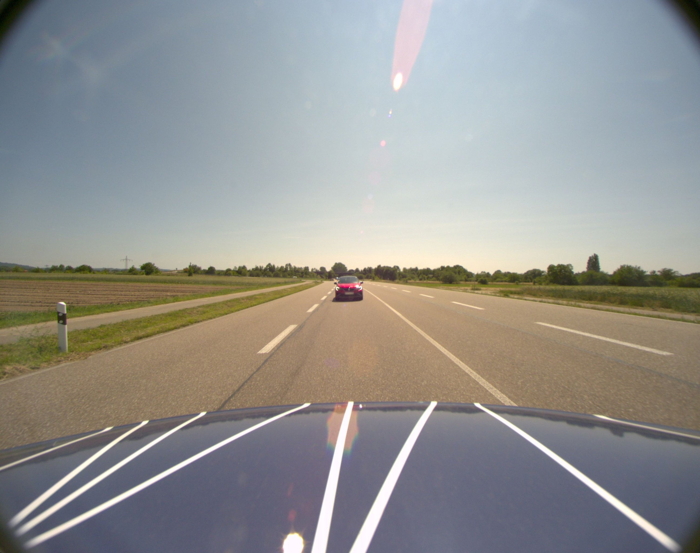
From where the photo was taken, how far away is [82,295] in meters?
24.3

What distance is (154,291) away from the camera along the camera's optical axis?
101 ft

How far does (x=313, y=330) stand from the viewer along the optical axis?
25.9 feet

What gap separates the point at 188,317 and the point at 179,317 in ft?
1.13

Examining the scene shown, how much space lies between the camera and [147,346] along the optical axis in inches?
258

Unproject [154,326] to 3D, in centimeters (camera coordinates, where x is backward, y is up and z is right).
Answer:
(-929, -180, -743)

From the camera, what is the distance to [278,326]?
8.80 metres

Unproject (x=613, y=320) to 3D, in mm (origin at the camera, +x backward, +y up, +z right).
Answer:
(-7939, -1346, 8476)

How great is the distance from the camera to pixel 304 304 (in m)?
15.4

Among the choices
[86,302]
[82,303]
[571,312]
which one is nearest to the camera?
[571,312]

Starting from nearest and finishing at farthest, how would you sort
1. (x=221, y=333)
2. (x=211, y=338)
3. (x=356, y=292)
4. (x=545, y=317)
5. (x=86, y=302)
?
(x=211, y=338) < (x=221, y=333) < (x=545, y=317) < (x=356, y=292) < (x=86, y=302)

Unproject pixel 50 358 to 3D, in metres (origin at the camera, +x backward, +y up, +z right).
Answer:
(-5.22, -1.68, -6.40)

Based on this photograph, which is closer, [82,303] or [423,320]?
[423,320]

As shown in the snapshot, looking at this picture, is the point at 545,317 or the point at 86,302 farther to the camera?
the point at 86,302

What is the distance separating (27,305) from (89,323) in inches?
533

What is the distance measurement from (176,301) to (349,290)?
39.6ft

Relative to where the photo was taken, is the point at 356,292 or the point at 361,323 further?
the point at 356,292

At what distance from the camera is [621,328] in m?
6.97

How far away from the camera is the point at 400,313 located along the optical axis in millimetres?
10519

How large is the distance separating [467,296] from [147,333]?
57.3 feet

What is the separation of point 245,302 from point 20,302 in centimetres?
1755

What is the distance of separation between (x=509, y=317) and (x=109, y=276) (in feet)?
261

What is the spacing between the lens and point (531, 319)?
8.50 m
